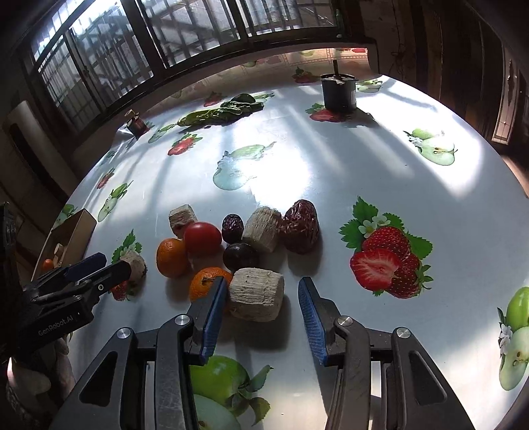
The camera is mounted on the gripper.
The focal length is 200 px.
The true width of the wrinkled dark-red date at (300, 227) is 1 in.
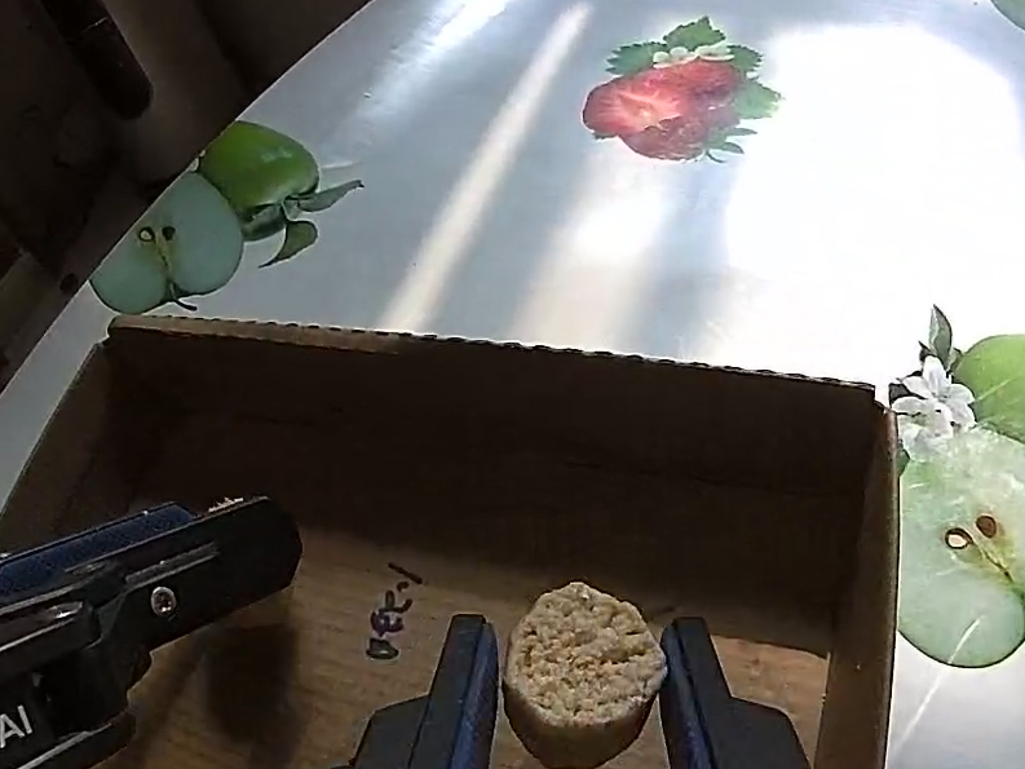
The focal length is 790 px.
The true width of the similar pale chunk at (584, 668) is 1 in.
